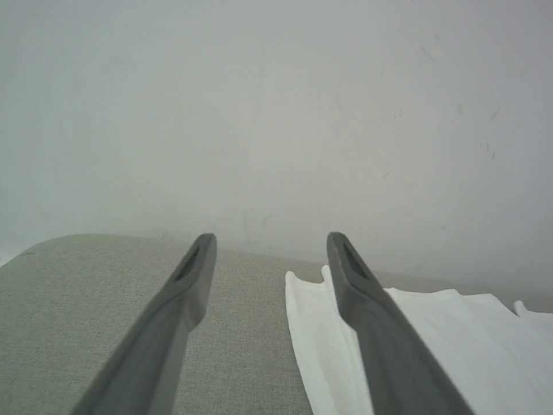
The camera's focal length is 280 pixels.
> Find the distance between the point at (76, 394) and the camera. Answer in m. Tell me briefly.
Around 0.203 m.
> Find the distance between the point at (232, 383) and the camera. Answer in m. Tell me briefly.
Around 0.226 m.
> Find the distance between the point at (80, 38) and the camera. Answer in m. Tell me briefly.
Around 0.426 m.
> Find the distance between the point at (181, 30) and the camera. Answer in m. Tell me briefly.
Around 0.418 m.
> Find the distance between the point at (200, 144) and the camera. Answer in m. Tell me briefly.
Around 0.495 m.
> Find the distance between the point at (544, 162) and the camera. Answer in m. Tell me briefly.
Around 0.474 m.
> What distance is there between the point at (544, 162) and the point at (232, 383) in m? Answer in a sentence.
I'd say 0.613 m.
